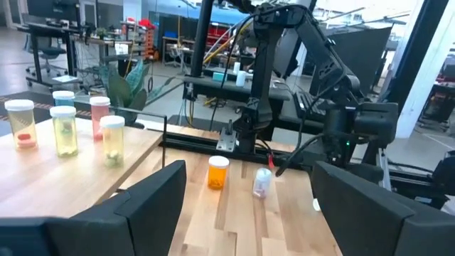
Operator: Estimate how far from the lens the pale yellowish medicine bottle at [111, 121] is. Use mm. Number only.
Robot: 272
